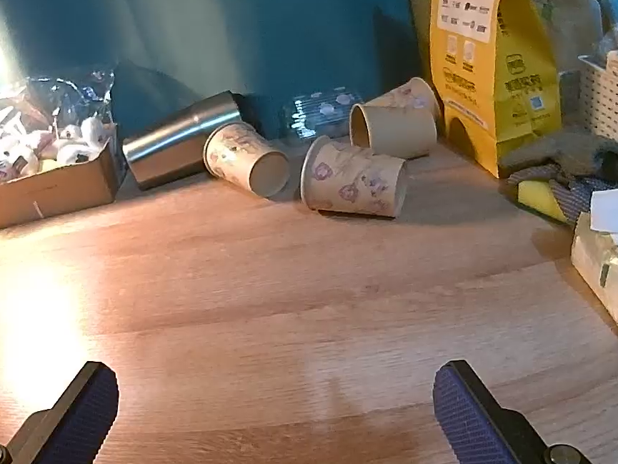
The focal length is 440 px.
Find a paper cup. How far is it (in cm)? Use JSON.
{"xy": [343, 179], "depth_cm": 37.8}
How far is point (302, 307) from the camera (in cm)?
31.9
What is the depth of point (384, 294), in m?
0.314
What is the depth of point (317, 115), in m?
0.535
